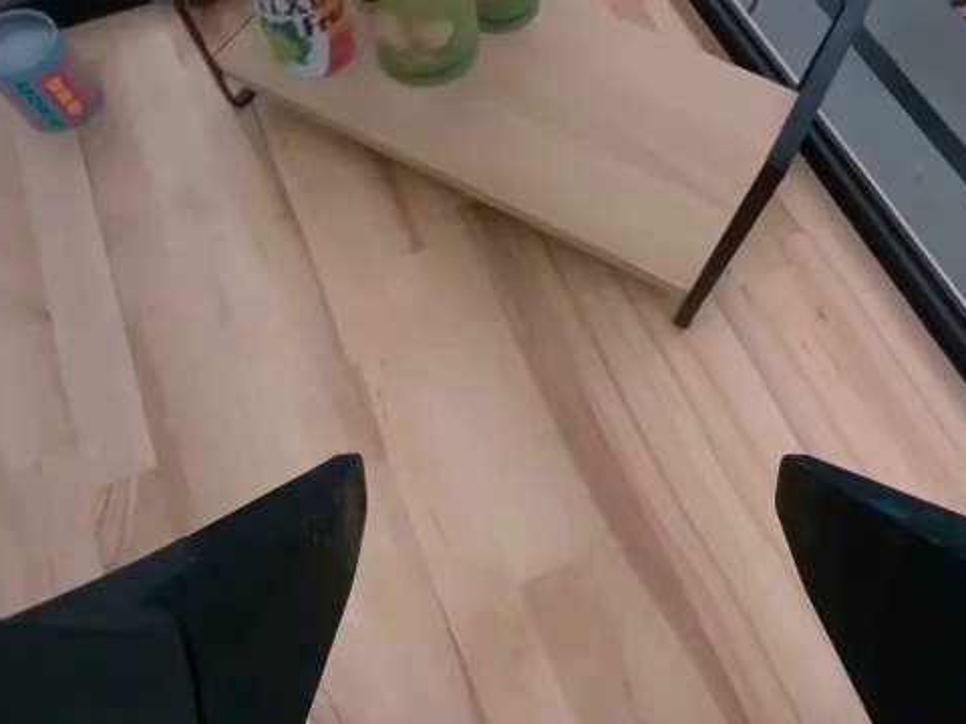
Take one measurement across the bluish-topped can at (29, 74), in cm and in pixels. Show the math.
Actual size ≈ 5.7 cm
Endpoints: (7, 97), (62, 43)
Size in the image = √((62 - 7)² + (97 - 43)²) = 77 px
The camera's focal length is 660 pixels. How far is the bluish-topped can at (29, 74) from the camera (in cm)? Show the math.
Distance from the camera = focal length · actual size / size in the image = 660 · 5.7 / 77 = 48.9 cm
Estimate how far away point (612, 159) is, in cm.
46.5
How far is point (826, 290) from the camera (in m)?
0.483
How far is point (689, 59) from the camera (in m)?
0.501
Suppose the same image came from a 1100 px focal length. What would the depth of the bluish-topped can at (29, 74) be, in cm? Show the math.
Distance from the camera = focal length · actual size / size in the image = 1100 · 5.7 / 77 = 81.4 cm
